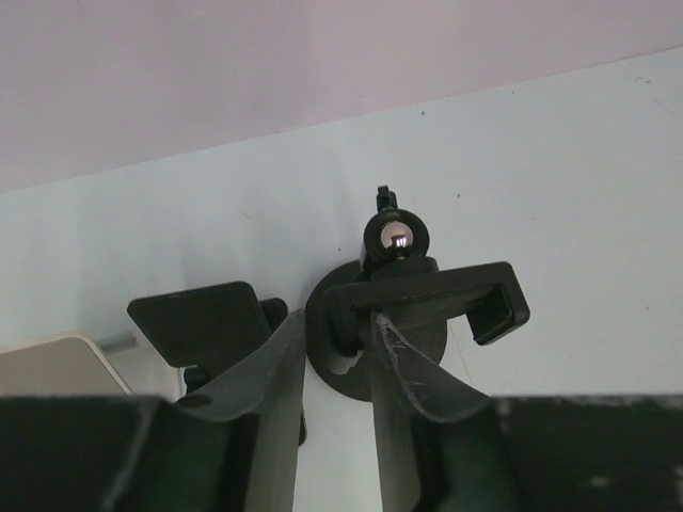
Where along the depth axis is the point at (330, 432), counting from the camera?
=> The depth of the point at (330, 432) is 309 millimeters.
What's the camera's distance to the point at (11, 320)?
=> The point at (11, 320) has a depth from the camera of 343 millimeters.
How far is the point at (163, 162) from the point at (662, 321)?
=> As the crow flies, the point at (163, 162) to the point at (662, 321) is 441 millimeters.
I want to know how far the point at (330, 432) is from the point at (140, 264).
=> The distance separating the point at (330, 432) and the point at (140, 264) is roughly 211 millimeters.
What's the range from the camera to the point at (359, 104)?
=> The distance between the lens and the point at (359, 104) is 375 millimeters.
